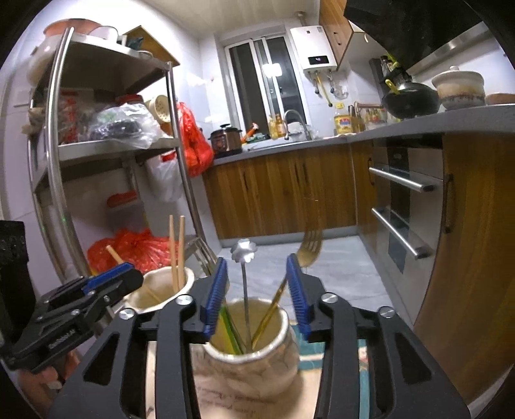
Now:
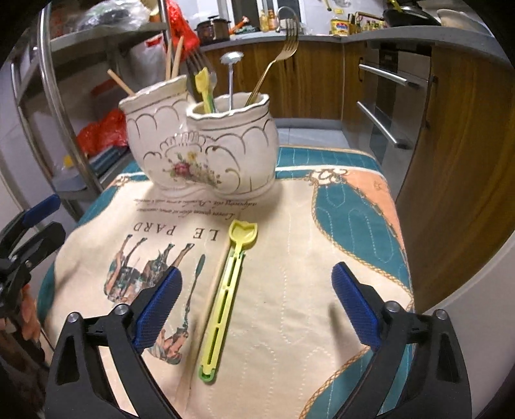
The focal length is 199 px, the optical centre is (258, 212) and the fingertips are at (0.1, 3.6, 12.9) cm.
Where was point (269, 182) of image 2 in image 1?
[289, 382]
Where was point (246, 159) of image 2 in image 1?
[266, 384]
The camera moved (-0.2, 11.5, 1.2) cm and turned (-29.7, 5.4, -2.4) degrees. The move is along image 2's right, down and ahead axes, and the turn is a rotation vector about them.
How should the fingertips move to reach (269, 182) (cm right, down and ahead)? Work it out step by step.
In image 1: (289, 382)
Lens distortion: too large to triangulate
Depth ≈ 21.0 cm
Right of the camera = (x − centre x) × depth / focal length = (269 − 258) × 21.0 / 199 = 1.2 cm
Down from the camera = (y − centre y) × depth / focal length = (182 − 212) × 21.0 / 199 = -3.2 cm
From the fingertips = (right, down, depth) − fingertips = (1.2, -3.2, 21.0) − (0.1, 3.6, 12.9) = (1.1, -6.8, 8.1) cm
Between the fingers? no
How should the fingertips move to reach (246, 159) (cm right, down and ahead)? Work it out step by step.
In image 1: (266, 384)
Lens distortion: too large to triangulate
Depth ≈ 16.7 cm
Right of the camera ≈ -1.0 cm
Down from the camera ≈ -4.6 cm
From the fingertips = (right, down, depth) − fingertips = (-1.0, -4.6, 16.7) − (0.1, 3.6, 12.9) = (-1.1, -8.2, 3.8) cm
Between the fingers? no
